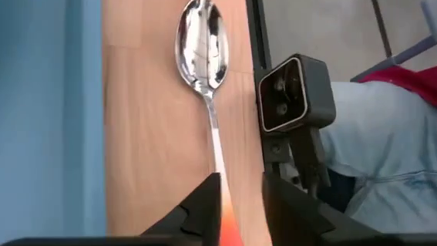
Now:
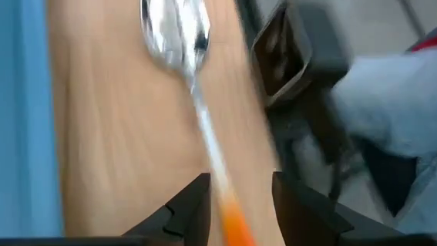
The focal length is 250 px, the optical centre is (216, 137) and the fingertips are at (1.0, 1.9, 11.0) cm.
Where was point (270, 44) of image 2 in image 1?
[277, 85]
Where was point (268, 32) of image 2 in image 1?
[275, 76]
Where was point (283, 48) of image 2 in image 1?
[287, 93]
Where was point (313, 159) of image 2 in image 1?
[292, 180]
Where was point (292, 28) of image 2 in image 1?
[300, 80]
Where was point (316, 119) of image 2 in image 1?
[301, 152]
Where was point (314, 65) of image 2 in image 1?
[308, 113]
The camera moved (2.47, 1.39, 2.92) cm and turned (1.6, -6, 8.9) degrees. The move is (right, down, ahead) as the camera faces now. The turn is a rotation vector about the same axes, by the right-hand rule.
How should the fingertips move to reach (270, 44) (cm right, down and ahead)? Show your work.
In image 1: (277, 85)
Lens distortion: small
Without the rotation = (277, 85) rotated by (-1.6, 6, -8.9) degrees = (296, 80)
Parallax in y = 80 - 44 = 36 px
Pixels from centre = 80 - 137 = -57 px
Depth = (focal length * move down - pixels from centre * move ahead) / parallax = (250 * 1.39 - (-57) * 2.92) / 36 = (347.5 - (-166.44)) / 36 = 513.94 / 36 = 14.3 cm
Right of the camera = (x - centre x) * depth / focal length = (270 - 216) * 14.3 / 250 = 3.1 cm
Down from the camera = (y - centre y) * depth / focal length = (44 - 137) * 14.3 / 250 = -5.3 cm
Offset = (right, down, depth) - fingertips = (3.1, -5.3, 14.3) - (1.0, 1.9, 11.0) = (2.1, -7.2, 3.3) cm
Would the fingertips close on that exact spot? no
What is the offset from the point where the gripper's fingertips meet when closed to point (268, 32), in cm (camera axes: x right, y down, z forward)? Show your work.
In image 1: (275, 76)
Lens distortion: small
Without the rotation = (275, 76) rotated by (-1.6, 6, -8.9) degrees = (293, 71)
Parallax in y = 71 - 32 = 39 px
Pixels from centre = 71 - 137 = -66 px
Depth = (focal length * move down - pixels from centre * move ahead) / parallax = (250 * 1.39 - (-66) * 2.92) / 39 = (347.5 - (-192.72)) / 39 = 540.22 / 39 = 13.9 cm
Right of the camera = (x - centre x) * depth / focal length = (268 - 216) * 13.9 / 250 = 2.9 cm
Down from the camera = (y - centre y) * depth / focal length = (32 - 137) * 13.9 / 250 = -5.8 cm
Offset = (right, down, depth) - fingertips = (2.9, -5.8, 13.9) - (1.0, 1.9, 11.0) = (1.9, -7.7, 2.9) cm
Would the fingertips close on that exact spot? no
